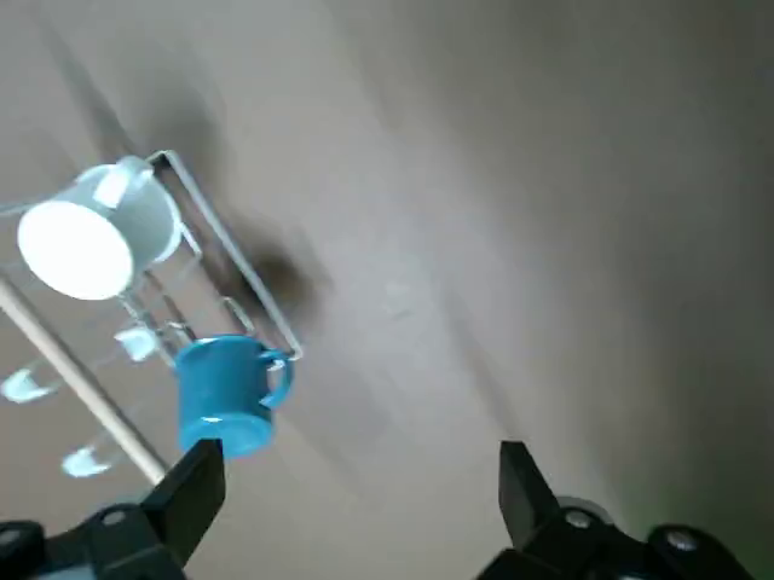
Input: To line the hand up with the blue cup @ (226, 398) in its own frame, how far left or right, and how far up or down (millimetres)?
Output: Move 106 mm left and 40 mm down.
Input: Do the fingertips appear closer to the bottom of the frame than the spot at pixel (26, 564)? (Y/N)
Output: N.
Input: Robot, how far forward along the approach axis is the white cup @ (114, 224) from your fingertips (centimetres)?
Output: About 13.4 cm, forward only.
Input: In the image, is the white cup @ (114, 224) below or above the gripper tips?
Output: In the image, the white cup @ (114, 224) is above the gripper tips.
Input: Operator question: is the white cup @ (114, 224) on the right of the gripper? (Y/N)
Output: N.
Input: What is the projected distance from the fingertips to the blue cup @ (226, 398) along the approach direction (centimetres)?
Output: Close to 16.0 cm.
